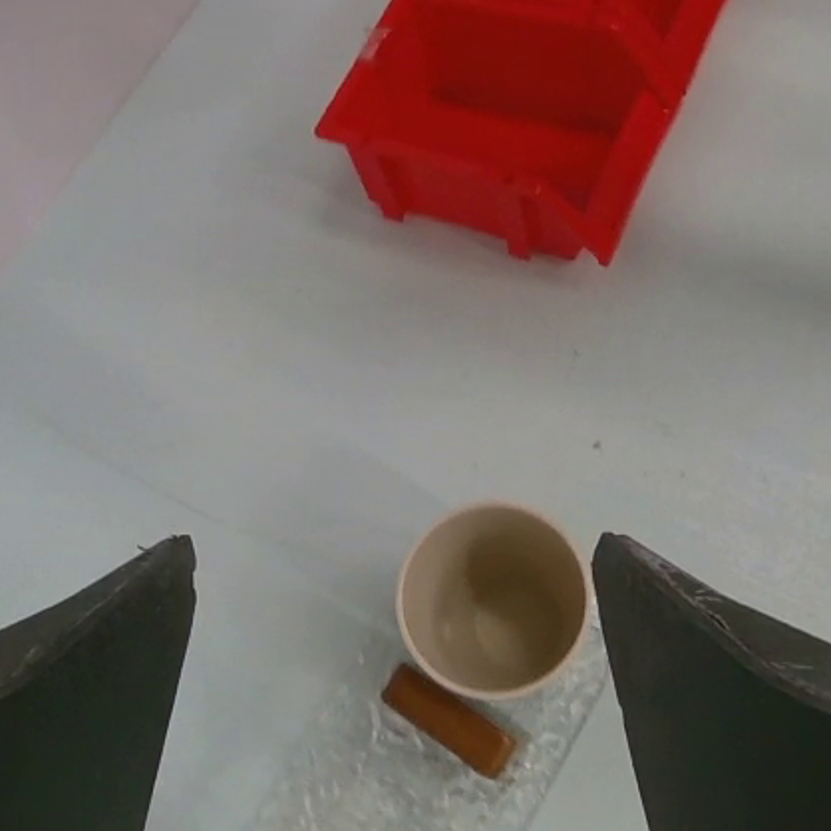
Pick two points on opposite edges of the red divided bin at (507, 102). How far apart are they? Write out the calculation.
Actual size ≈ 18.1 cm
Edge pixels: (391, 4), (666, 129)
Size in pixels = √((666 − 391)² + (129 − 4)²) = 302 px
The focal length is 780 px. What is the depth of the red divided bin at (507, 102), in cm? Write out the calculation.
Depth = focal length × actual size / size in pixels = 780 × 18.1 / 302 = 46.7 cm
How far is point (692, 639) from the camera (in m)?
0.098
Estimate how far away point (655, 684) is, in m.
0.113
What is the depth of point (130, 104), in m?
0.604
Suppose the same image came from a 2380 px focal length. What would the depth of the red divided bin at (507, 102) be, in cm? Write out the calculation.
Depth = focal length × actual size / size in pixels = 2380 × 18.1 / 302 = 142.6 cm
